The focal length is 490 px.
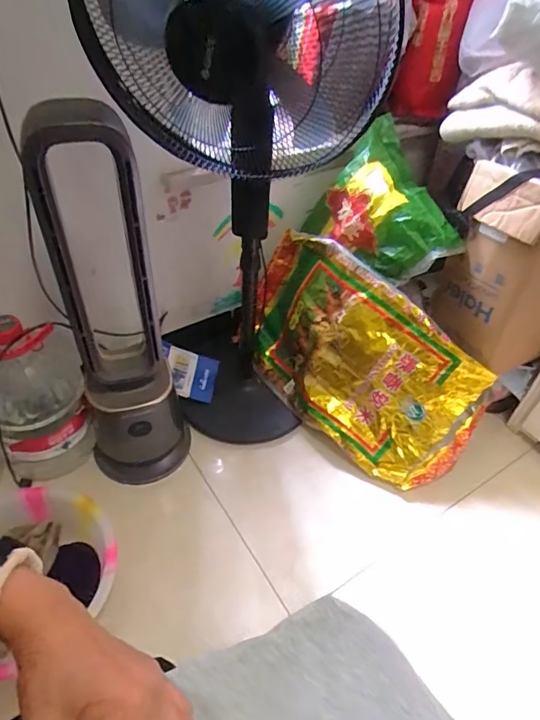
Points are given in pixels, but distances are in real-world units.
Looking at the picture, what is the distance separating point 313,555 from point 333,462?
24.6 centimetres

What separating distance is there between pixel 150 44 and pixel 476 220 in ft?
2.53

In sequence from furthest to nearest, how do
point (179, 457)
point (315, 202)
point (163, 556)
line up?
1. point (315, 202)
2. point (179, 457)
3. point (163, 556)

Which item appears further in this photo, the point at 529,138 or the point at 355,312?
the point at 355,312

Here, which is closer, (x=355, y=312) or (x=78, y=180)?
(x=78, y=180)

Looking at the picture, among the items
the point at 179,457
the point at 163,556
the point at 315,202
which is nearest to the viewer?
the point at 163,556

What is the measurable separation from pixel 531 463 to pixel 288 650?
111.9 cm

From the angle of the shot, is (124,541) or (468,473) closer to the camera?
(124,541)

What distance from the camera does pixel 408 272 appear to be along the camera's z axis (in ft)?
3.94

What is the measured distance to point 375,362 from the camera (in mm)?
1240

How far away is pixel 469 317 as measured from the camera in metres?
1.20

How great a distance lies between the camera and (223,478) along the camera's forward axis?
1.25 meters

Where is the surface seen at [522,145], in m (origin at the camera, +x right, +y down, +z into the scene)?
(0.533, -0.453, 1.033)

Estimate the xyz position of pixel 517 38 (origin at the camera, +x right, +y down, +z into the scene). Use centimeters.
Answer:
(47.9, -62.2, 94.8)

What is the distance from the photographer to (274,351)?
4.668 feet

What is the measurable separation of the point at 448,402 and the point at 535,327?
271mm

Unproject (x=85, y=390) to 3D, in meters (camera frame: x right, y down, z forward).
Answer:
(-0.401, 0.066, 1.065)

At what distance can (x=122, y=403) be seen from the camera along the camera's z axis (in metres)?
1.06

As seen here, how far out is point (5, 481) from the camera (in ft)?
3.65

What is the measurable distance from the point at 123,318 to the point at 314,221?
64.3 cm

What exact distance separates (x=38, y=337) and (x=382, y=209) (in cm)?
84.0

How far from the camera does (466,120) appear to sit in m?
1.17

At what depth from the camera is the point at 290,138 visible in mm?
756
